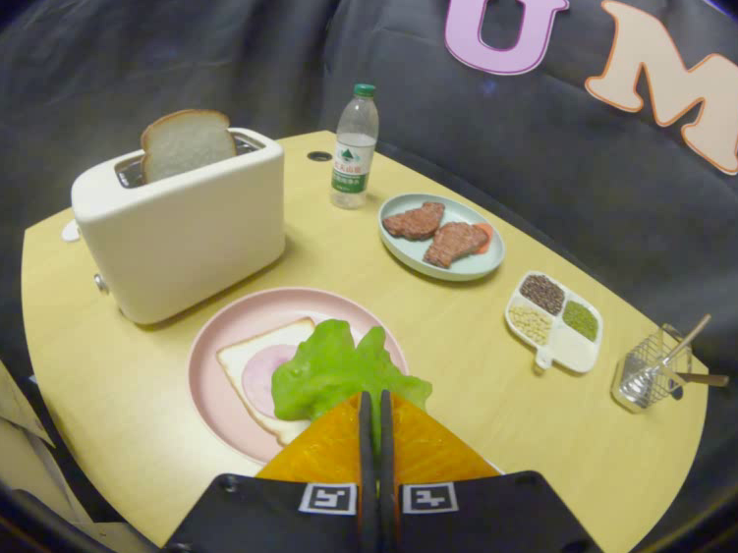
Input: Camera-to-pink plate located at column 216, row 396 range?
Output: 264 mm
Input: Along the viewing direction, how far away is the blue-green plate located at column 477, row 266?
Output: 467 mm
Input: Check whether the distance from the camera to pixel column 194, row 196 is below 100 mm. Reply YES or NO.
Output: NO
